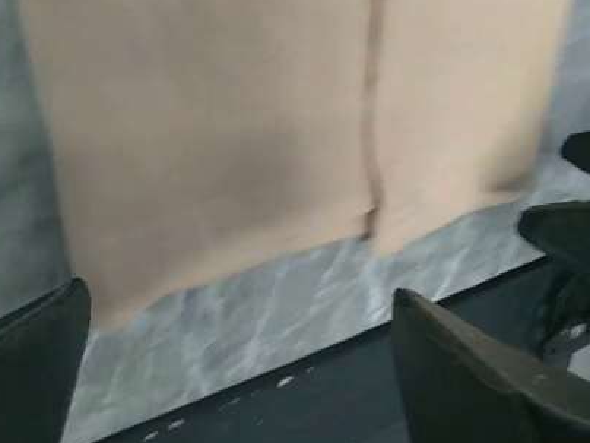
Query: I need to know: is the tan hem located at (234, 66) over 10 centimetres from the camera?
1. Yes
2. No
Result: 1. Yes
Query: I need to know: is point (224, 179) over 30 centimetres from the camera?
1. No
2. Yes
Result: 1. No
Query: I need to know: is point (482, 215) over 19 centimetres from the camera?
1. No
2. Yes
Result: 2. Yes
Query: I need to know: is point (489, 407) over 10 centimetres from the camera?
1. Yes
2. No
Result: 2. No
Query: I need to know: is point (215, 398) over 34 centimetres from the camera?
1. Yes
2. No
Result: 2. No
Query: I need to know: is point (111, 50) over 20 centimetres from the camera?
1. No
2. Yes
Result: 1. No
